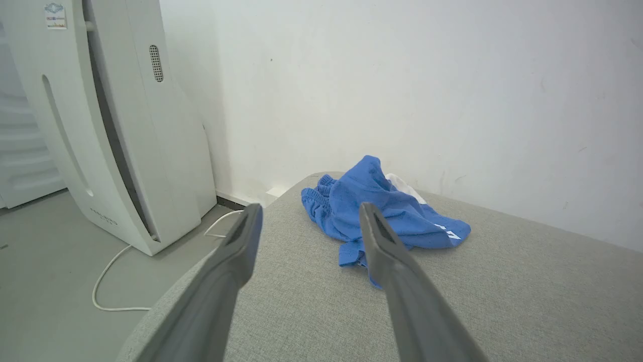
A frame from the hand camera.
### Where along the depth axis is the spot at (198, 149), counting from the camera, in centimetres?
91.0 cm

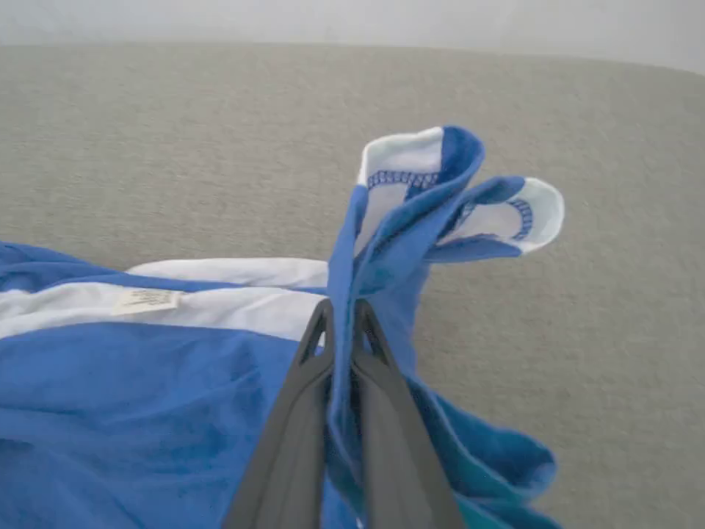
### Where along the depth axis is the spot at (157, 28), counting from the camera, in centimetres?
49.5 cm

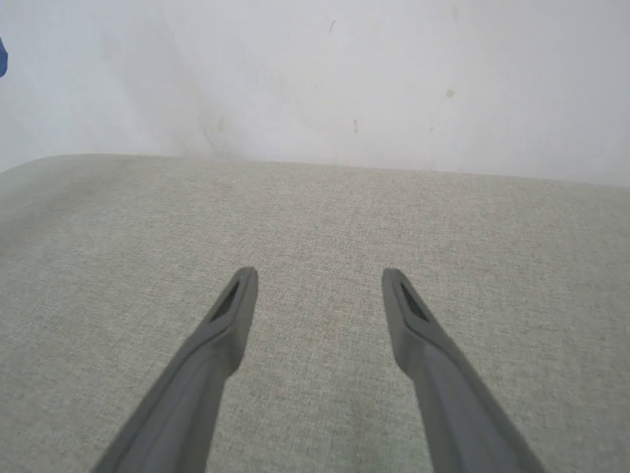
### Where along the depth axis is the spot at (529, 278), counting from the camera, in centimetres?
19.4 cm

